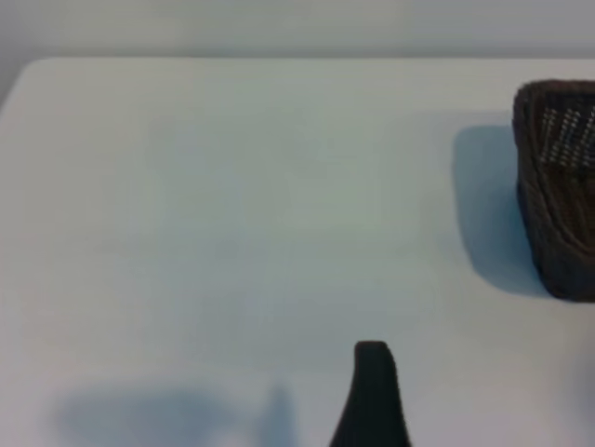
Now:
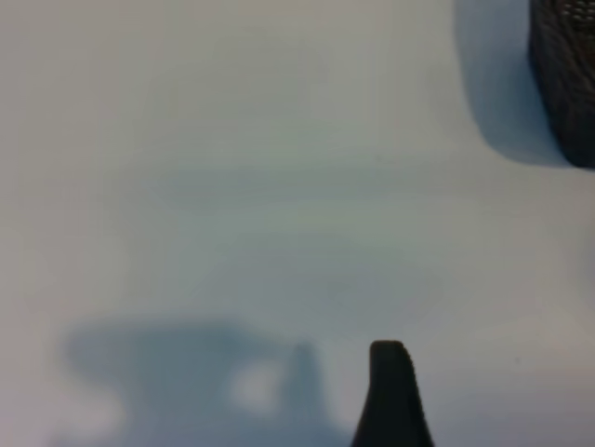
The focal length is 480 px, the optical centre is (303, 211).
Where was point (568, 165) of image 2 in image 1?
[548, 296]
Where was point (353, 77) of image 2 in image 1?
[358, 202]
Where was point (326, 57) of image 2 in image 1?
[335, 182]
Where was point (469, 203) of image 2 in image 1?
[457, 327]
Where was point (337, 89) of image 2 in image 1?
[344, 213]
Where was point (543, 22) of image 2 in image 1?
[522, 172]
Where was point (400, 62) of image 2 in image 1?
[400, 190]
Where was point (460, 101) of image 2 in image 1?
[452, 229]
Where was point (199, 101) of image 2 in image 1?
[222, 217]
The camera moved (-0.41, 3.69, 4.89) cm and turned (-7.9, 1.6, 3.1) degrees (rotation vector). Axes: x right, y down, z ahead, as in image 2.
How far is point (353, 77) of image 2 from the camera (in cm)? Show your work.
Same point in image 1: (358, 202)
Lens distortion: small
Corrected for the turn = (358, 202) rotated by (7.9, -1.6, -3.1) degrees = (343, 133)
Shift in y = 133 − 77 = 56 px
Pixels from centre = 133 − 211 = -78 px
Depth = (focal length × move down − pixels from centre × move ahead) / shift = (480 × 3.69 − (-78) × 4.89) / 56 = (1771.2 − (-381.42)) / 56 = 2152.62 / 56 = 38.4 cm
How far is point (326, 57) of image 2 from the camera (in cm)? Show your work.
Same point in image 1: (335, 182)
Lens distortion: small
Corrected for the turn = (335, 182) rotated by (7.9, -1.6, -3.1) degrees = (319, 113)
Shift in y = 113 − 57 = 56 px
Pixels from centre = 113 − 211 = -98 px
Depth = (focal length × move down − pixels from centre × move ahead) / shift = (480 × 3.69 − (-98) × 4.89) / 56 = (1771.2 − (-479.22)) / 56 = 2250.42 / 56 = 40.2 cm
